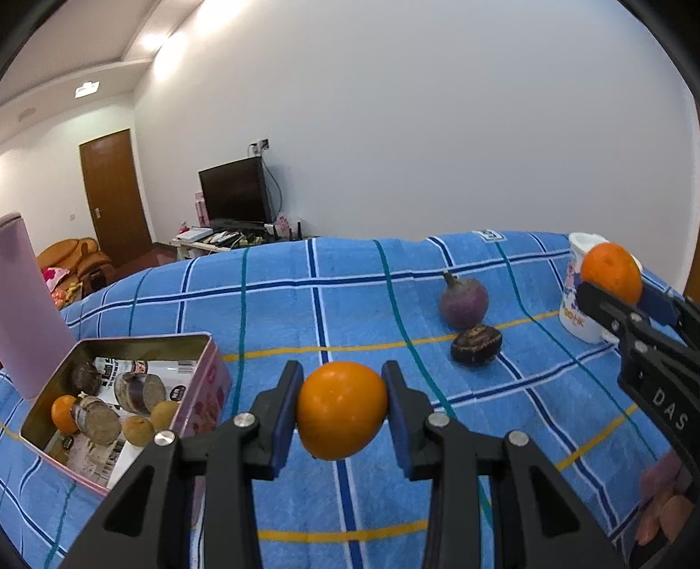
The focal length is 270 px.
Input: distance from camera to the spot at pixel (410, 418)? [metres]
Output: 0.080
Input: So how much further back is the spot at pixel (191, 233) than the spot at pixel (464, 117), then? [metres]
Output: 1.086
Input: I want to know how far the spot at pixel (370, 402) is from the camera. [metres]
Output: 0.092
